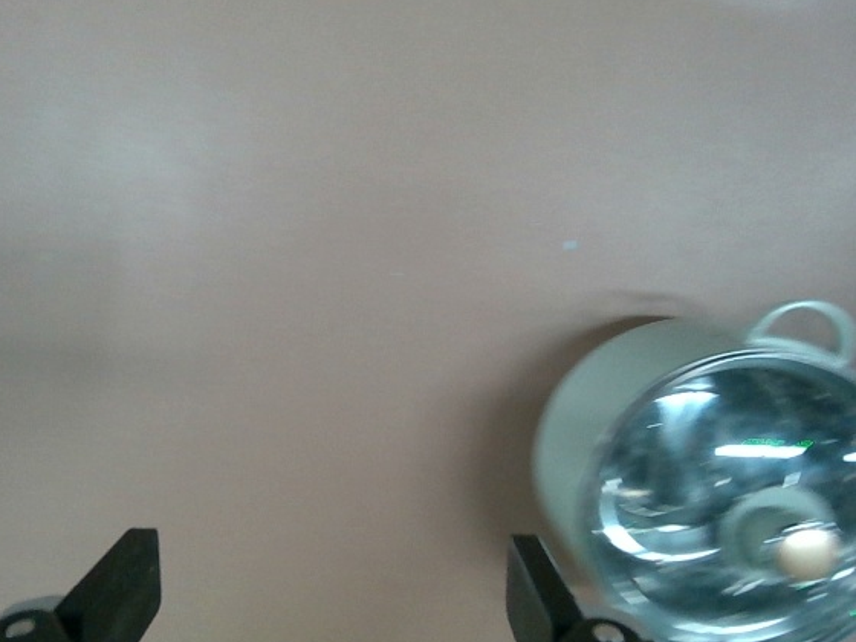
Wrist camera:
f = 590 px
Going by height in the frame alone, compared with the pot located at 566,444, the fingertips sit lower.
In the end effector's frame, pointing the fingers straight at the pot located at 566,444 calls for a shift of 16.7cm right and 4.8cm down.
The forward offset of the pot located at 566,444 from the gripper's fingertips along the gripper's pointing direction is 31.2cm.
